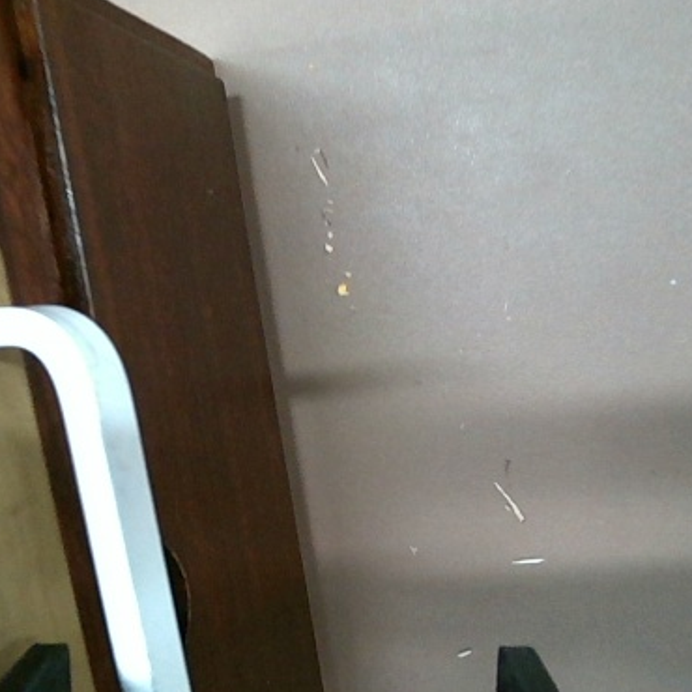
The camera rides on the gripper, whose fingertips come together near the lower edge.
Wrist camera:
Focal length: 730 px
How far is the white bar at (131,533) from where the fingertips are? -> 2.0 inches.
